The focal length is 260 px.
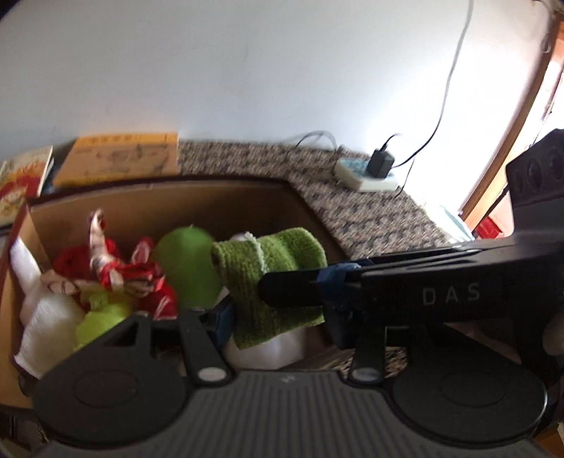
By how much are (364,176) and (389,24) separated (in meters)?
0.447

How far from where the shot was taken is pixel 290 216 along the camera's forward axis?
0.317 meters

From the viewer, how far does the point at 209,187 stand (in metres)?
0.286

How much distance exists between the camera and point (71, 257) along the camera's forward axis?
0.175m

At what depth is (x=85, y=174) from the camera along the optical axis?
0.360 m

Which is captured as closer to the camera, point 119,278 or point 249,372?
point 249,372

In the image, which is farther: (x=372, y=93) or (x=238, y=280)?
(x=372, y=93)

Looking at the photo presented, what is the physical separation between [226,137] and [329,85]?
29.7 centimetres

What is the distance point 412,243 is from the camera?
49.5 cm

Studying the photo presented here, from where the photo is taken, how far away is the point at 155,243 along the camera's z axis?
11.12 inches

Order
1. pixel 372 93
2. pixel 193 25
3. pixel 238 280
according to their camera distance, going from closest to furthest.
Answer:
pixel 238 280, pixel 193 25, pixel 372 93

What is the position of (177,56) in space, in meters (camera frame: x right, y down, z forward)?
(-0.235, -0.370, 0.419)

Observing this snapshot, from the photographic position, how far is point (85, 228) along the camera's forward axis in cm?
22.2

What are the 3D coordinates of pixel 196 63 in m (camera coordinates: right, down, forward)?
(-0.200, -0.363, 0.446)

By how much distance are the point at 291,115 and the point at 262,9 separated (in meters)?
0.290

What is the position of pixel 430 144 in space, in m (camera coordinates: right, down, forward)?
(0.550, -0.349, 0.884)

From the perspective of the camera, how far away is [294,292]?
0.368 feet

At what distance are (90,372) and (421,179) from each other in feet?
3.848

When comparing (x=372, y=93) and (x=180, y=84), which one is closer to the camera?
(x=180, y=84)

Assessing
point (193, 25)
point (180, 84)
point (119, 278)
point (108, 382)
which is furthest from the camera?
point (180, 84)

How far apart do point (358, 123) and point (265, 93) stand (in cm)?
30.3

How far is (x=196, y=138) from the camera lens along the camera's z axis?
57.1cm

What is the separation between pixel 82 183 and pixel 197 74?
328 millimetres
